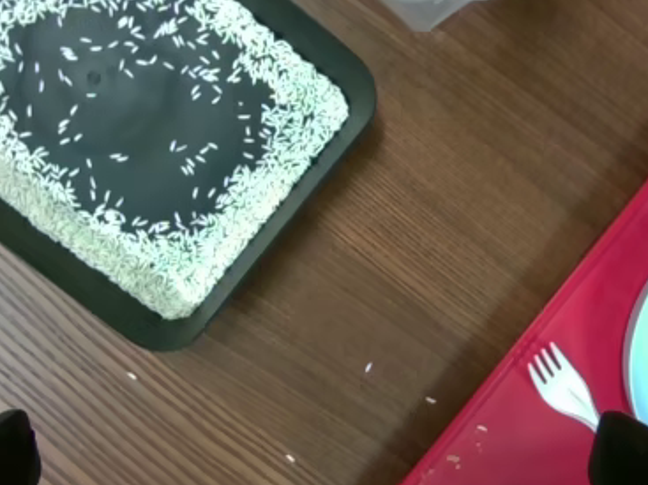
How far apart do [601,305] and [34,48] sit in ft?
1.192

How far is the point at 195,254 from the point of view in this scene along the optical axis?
1.074ft

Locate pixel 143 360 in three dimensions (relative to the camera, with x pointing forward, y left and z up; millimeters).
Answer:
(334, 105, -69)

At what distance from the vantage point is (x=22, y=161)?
12.38 inches

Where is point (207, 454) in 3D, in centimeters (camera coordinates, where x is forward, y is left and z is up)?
(34.2, 7.0, -12.7)

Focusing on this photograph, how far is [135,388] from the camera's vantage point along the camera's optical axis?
335 millimetres

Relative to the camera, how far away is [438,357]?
350 millimetres

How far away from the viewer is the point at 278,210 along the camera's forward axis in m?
0.328

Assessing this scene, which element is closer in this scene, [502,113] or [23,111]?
[23,111]

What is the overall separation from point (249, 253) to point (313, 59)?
11.6 cm

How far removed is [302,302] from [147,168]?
11.8 centimetres

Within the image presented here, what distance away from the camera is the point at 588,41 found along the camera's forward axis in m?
0.343

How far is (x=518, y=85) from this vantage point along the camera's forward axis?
0.341m

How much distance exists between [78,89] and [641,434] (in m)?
0.315

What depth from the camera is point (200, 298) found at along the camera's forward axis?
33.0 cm

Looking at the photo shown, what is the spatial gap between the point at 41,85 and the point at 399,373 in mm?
264

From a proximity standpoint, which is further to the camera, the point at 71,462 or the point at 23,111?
the point at 71,462

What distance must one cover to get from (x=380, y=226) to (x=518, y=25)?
145mm

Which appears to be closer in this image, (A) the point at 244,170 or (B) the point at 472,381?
(A) the point at 244,170

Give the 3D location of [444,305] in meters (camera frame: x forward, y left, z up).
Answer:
(0.348, -0.072, -0.038)

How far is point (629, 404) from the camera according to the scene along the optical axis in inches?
14.20
